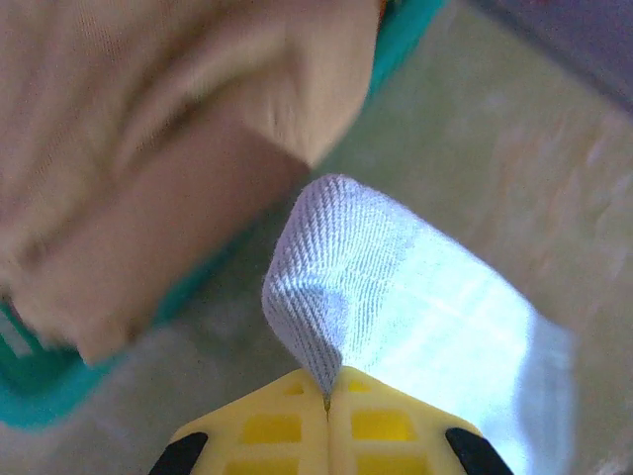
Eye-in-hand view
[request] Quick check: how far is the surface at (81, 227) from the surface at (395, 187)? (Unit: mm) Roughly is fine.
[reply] about 186 mm
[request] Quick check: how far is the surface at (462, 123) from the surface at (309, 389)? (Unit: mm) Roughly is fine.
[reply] about 234 mm
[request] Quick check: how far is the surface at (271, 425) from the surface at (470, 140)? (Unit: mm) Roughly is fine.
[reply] about 239 mm
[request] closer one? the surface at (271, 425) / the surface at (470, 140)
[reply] the surface at (271, 425)
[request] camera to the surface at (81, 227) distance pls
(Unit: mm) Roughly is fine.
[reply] about 152 mm
